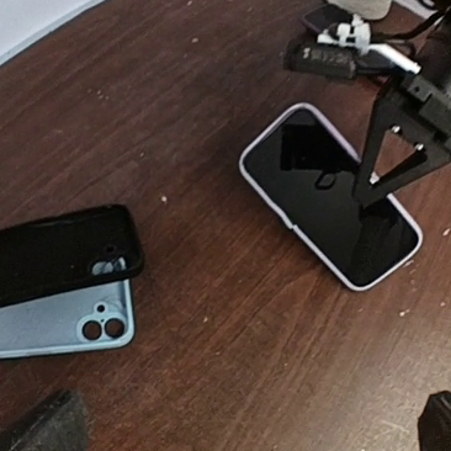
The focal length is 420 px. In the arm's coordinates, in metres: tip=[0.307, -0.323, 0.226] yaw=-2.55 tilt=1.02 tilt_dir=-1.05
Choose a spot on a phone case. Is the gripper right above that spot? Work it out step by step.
Phone case: pixel (48, 325)
Where the gripper would land: (219, 439)
Error right in the picture ~ -0.137 m
Error up in the picture ~ 0.073 m
Picture right, in the arm's axes = (cos(yaw), sin(yaw)) = (cos(-2.55), sin(-2.55)) = (-0.830, -0.558)
Picture up, in the arm's axes = (-sin(yaw), cos(yaw)) = (0.558, -0.830)
Move = error right * picture right + error up * picture up = -0.137 * (-0.830, -0.558) + 0.073 * (0.558, -0.830) = (0.154, 0.016) m
Goal = tip + move = (0.307, -0.323) + (0.154, 0.016) = (0.461, -0.307) m
Length of the move = sqrt(0.154**2 + 0.016**2) = 0.155 m
Lined up (within 0.02 m)? 0.155 >= 0.02, so no
